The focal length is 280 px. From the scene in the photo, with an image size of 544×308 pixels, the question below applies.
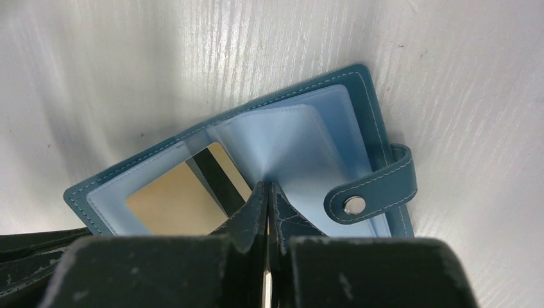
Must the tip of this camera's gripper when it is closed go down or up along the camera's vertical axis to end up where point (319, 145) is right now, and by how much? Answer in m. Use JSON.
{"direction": "up", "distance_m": 0.021}

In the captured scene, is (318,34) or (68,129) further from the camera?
(68,129)

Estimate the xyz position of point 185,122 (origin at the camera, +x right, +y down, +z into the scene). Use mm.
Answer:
(-45, -17, 147)

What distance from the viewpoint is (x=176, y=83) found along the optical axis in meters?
0.137

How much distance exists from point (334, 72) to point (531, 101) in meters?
0.079

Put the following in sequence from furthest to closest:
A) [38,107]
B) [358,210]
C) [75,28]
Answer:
[38,107] > [75,28] > [358,210]

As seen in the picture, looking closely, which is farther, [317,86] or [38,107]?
[38,107]

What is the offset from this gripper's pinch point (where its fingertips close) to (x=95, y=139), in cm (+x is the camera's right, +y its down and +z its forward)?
(-10.3, -2.6, 1.5)

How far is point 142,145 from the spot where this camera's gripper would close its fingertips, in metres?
0.077

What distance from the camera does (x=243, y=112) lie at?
13.4 cm

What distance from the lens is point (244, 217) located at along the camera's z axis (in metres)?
0.094

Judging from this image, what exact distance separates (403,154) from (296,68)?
0.200ft

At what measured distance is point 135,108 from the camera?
14.8 centimetres

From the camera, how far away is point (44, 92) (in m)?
0.155

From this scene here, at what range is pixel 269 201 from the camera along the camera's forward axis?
114mm

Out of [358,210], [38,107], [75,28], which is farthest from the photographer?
[38,107]

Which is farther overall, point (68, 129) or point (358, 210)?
point (68, 129)

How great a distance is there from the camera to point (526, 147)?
0.390ft

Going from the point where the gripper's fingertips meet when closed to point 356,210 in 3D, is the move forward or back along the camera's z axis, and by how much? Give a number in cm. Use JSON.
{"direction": "back", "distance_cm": 3.9}

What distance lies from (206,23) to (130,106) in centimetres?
6.3

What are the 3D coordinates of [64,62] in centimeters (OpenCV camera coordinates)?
(-10.8, -4.8, 14.4)

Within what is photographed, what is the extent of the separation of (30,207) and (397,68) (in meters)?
0.263

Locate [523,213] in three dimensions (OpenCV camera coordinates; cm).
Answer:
(12.2, 2.8, 13.3)

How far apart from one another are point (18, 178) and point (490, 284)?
0.312 m

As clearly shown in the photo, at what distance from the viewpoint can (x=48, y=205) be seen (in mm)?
203

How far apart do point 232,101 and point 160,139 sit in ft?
0.165

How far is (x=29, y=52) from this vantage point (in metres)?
0.145
